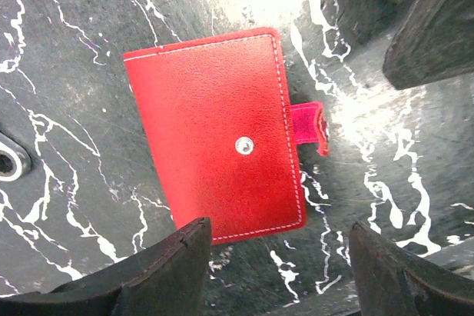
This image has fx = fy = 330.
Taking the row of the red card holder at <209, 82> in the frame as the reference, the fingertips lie below it.
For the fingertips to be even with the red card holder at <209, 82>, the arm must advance 5.5cm.
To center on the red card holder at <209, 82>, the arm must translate left.
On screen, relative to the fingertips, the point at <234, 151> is higher.
